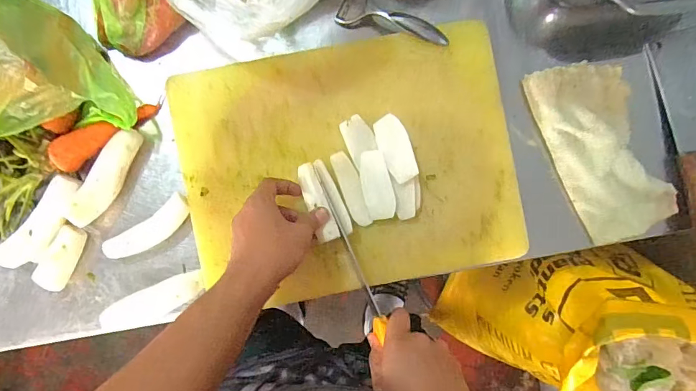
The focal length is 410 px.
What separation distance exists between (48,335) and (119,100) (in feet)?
1.033

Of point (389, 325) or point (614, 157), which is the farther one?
point (614, 157)

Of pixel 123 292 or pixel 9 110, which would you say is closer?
pixel 9 110

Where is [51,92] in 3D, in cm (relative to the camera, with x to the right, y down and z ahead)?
(-32.7, -11.3, 45.5)

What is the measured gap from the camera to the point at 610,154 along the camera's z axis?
20.53 inches

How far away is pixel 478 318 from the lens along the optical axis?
2.568 feet

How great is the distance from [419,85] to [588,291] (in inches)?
13.82

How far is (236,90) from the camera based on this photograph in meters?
0.503

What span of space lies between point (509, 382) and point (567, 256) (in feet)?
2.938

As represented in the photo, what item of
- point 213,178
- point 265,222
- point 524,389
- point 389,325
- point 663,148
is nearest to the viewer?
point 265,222

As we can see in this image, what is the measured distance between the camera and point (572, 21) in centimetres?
57.4

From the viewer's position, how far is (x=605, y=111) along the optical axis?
1.761 ft

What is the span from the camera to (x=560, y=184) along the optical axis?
0.544 meters

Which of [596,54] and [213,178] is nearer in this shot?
[213,178]

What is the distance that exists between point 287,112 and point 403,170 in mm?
159

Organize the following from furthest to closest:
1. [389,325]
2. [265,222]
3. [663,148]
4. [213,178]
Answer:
[663,148], [213,178], [389,325], [265,222]

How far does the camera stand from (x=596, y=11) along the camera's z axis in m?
0.555

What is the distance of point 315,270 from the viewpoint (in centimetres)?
50.7

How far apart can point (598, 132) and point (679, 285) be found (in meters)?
0.310

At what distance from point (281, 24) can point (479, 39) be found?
0.812 ft

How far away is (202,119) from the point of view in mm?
496

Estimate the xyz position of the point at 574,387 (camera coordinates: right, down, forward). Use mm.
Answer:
(288, 245, 524)

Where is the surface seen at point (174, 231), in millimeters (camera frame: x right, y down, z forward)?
(-219, 46, 516)
